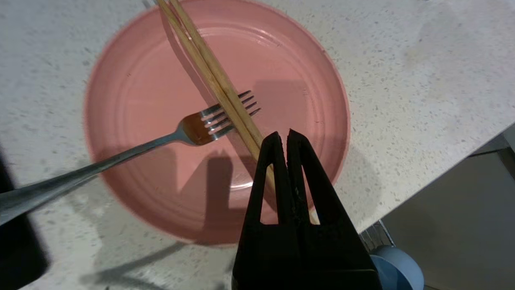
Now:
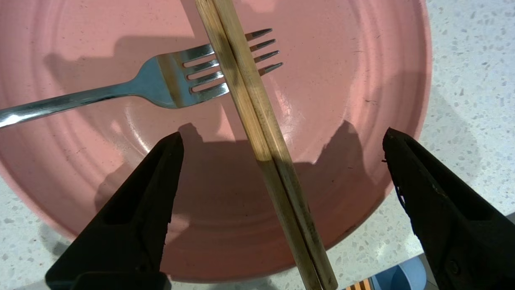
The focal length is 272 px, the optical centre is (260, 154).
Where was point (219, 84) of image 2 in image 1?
[226, 126]
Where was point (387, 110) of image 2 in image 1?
[331, 125]
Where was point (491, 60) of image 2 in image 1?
[391, 87]
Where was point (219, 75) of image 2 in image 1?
[225, 121]
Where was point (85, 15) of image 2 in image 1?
[141, 101]
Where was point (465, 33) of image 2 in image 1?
[370, 74]
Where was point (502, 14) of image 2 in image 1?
[389, 60]
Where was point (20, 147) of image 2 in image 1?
[116, 180]
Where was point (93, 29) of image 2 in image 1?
[146, 108]
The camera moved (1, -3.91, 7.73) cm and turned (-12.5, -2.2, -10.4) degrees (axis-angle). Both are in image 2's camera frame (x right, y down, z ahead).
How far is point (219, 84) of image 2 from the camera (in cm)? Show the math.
Match in image 1: (226, 126)
Lens distortion: small
Corrected for the turn = (226, 126) rotated by (12.5, 2.2, 10.4) degrees = (247, 59)
Parallax in x = 247 - 219 = 28 px
Pixels from centre = 247 - 260 = -13 px
Depth = (focal length · move right - pixels from centre · move ahead) / parallax = (272 · 1 - (-13) · 7.73) / 28 = (272 - (-100.49)) / 28 = 372.49 / 28 = 13.3 cm
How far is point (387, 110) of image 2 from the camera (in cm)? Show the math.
Match in image 1: (331, 125)
Lens distortion: small
Corrected for the turn = (331, 125) rotated by (12.5, 2.2, 10.4) degrees = (356, 78)
Parallax in y = 78 - 110 = -32 px
Pixels from centre = 78 - 154 = -76 px
Depth = (focal length · move down - pixels from centre · move ahead) / parallax = (272 · (-3.91) - (-76) · 7.73) / (-32) = (-1063.52 - (-587.48)) / (-32) = -476.04 / (-32) = 14.9 cm
